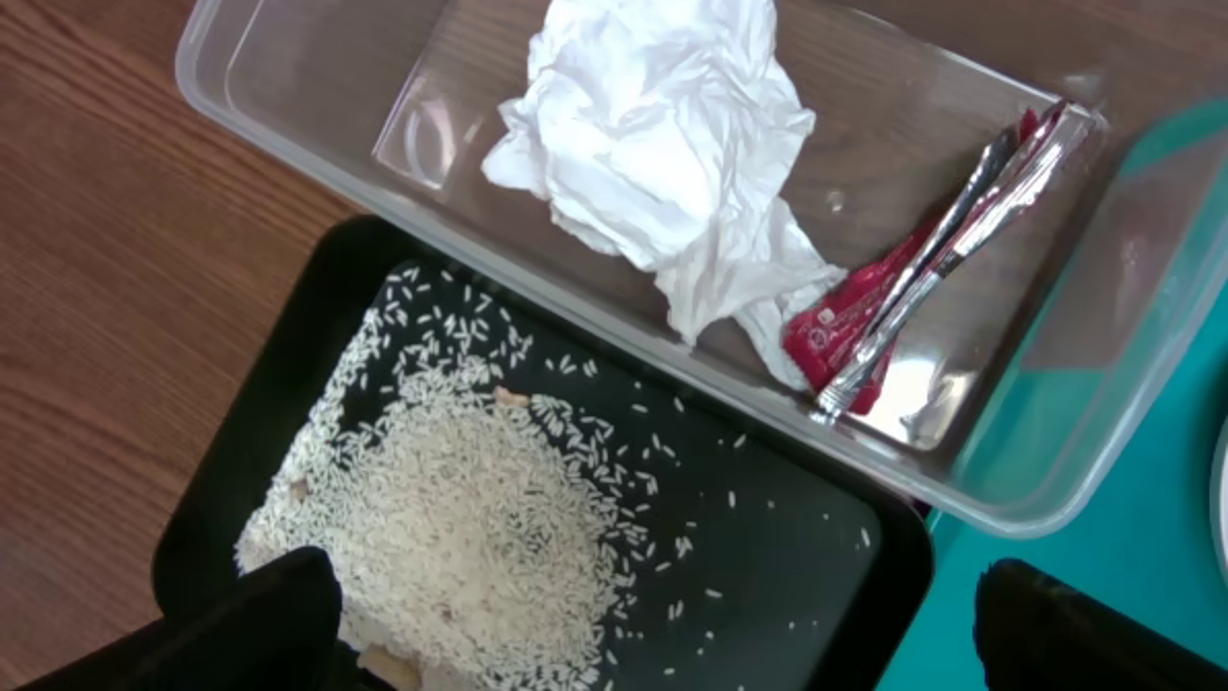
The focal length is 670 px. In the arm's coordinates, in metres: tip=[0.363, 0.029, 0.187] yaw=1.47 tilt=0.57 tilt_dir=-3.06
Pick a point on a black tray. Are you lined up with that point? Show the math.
Black tray: at (808, 667)
Where the gripper would land: (711, 475)
Error right in the picture ≈ 0.040 m
Error up in the picture ≈ -0.078 m
Picture right, in the arm's axes = (cos(yaw), sin(yaw)) = (cos(1.47), sin(1.47)) = (0.101, 0.995)
Picture up, in the arm's axes = (-sin(yaw), cos(yaw)) = (-0.995, 0.101)
Move = error right * picture right + error up * picture up = 0.040 * (0.101, 0.995) + (-0.078) * (-0.995, 0.101) = (0.082, 0.032) m
Target = tip + move = (0.363, 0.029) + (0.082, 0.032) = (0.445, 0.061) m
Length of the move = sqrt(0.082^2 + 0.032^2) = 0.088 m
Lined up (within 0.02 m)? 0.088 >= 0.02, so no
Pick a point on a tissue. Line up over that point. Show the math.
Tissue: at (662, 122)
Where the gripper would land: (711, 475)
Error right in the picture ≈ -0.018 m
Error up in the picture ≈ 0.141 m
Picture right, in the arm's axes = (cos(yaw), sin(yaw)) = (cos(1.47), sin(1.47)) = (0.101, 0.995)
Picture up, in the arm's axes = (-sin(yaw), cos(yaw)) = (-0.995, 0.101)
Move = error right * picture right + error up * picture up = -0.018 * (0.101, 0.995) + 0.141 * (-0.995, 0.101) = (-0.142, -0.004) m
Target = tip + move = (0.363, 0.029) + (-0.142, -0.004) = (0.221, 0.025) m
Length of the move = sqrt((-0.142)^2 + (-0.004)^2) = 0.142 m
Lined up already (within 0.02 m)? 0.142 >= 0.02, so no
